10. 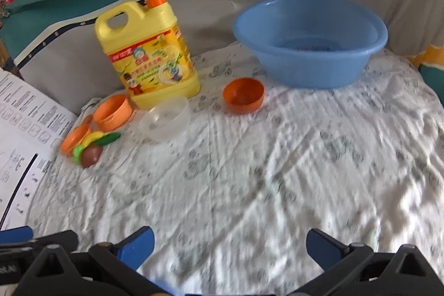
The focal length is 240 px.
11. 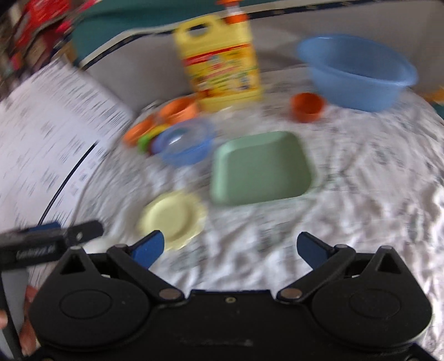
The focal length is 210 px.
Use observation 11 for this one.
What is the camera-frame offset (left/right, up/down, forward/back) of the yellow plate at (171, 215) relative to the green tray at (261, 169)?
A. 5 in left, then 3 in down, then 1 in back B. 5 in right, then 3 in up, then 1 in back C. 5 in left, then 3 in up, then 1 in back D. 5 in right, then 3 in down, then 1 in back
A
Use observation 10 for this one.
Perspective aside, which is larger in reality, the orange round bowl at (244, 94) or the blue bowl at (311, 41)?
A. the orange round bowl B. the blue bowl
B
